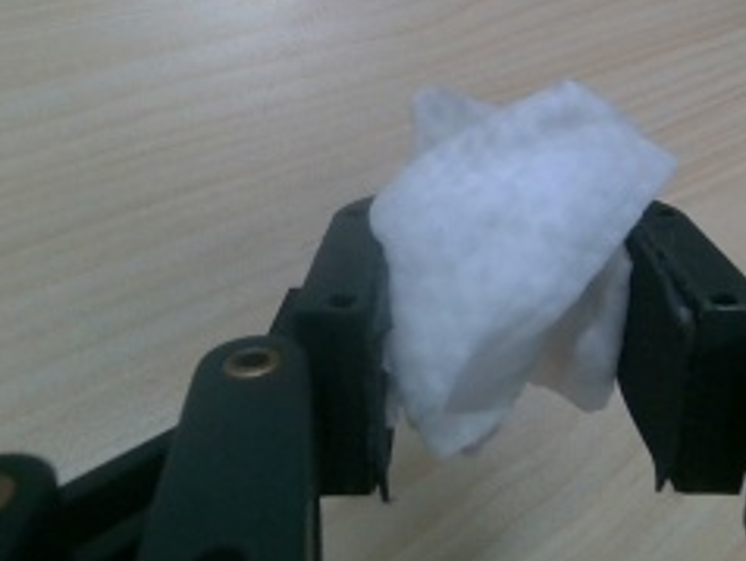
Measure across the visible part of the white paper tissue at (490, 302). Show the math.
Physical size ≈ 4.9 cm
Edges: (450, 452), (549, 89)
Apparent size = √((549 − 450)² + (452 − 89)²) = 376 px
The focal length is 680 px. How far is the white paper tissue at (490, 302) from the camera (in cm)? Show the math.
Distance = focal length × physical size / apparent size = 680 × 4.9 / 376 = 8.9 cm
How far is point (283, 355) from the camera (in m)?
0.071
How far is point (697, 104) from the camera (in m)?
0.234
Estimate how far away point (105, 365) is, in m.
0.145
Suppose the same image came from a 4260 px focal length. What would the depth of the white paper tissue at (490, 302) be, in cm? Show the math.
Distance = focal length × physical size / apparent size = 4260 × 4.9 / 376 = 55.5 cm
